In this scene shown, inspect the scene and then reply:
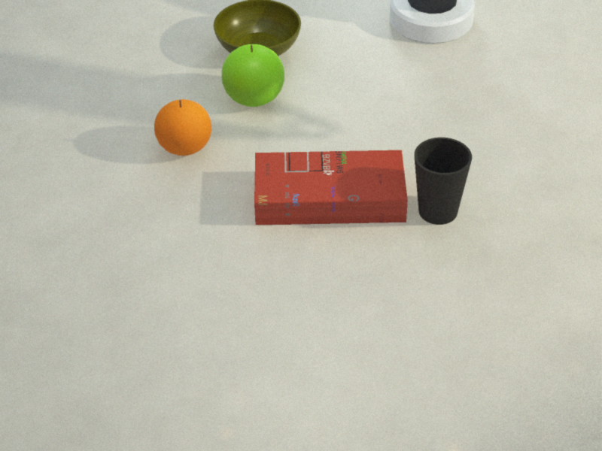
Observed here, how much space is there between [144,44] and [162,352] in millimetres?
570

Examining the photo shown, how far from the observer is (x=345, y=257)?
140.3cm

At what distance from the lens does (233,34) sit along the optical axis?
170.9cm

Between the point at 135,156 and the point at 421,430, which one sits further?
the point at 135,156

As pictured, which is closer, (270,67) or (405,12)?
(270,67)

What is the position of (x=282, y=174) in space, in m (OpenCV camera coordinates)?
(-0.022, -0.061, 1.454)

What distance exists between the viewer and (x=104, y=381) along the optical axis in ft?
4.185

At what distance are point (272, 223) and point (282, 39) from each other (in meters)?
0.369

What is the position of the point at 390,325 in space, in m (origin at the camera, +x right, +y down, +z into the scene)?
(0.097, 0.109, 1.326)

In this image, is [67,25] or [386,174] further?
[67,25]

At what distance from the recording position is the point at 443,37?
169.4 centimetres

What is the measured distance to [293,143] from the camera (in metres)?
1.552

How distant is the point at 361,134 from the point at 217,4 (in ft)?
1.186

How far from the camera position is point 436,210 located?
4.660ft

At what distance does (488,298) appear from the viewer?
1353 mm

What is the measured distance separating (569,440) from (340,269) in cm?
32.7

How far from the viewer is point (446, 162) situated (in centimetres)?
143.6
